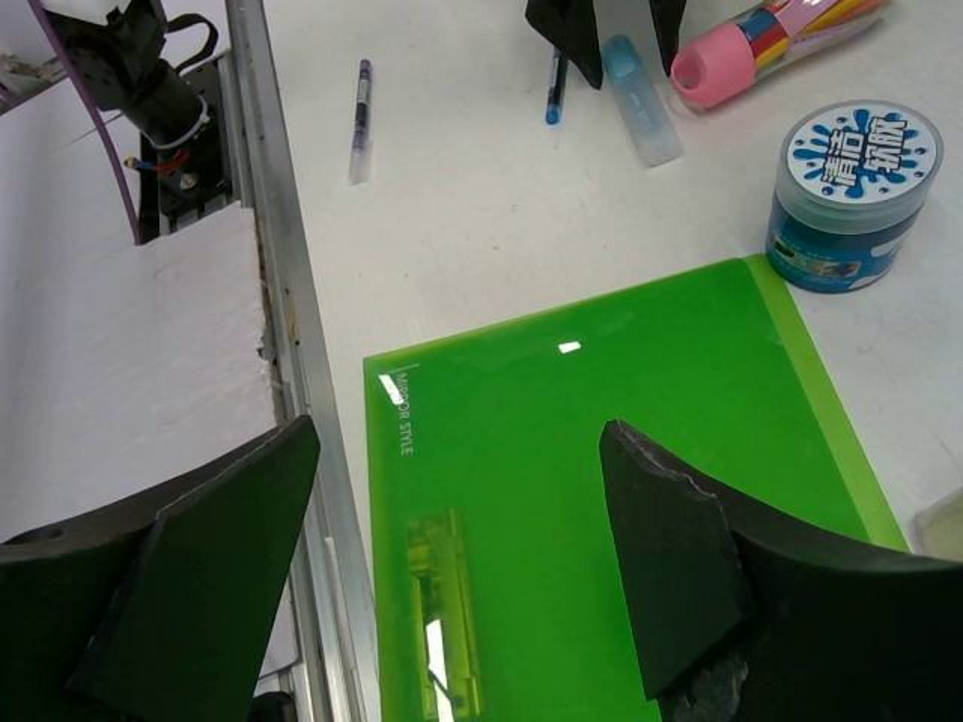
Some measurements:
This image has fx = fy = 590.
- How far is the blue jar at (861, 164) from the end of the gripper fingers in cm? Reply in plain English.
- Approximately 23.3 centimeters.
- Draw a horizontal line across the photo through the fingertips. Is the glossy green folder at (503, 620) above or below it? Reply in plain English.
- The glossy green folder at (503, 620) appears below the fingertips in the photo.
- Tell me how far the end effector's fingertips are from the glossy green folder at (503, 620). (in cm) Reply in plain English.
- I'd put it at 17.5 centimeters.
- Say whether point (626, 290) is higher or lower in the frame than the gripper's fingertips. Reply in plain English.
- In the frame, point (626, 290) appears higher than the gripper's fingertips.
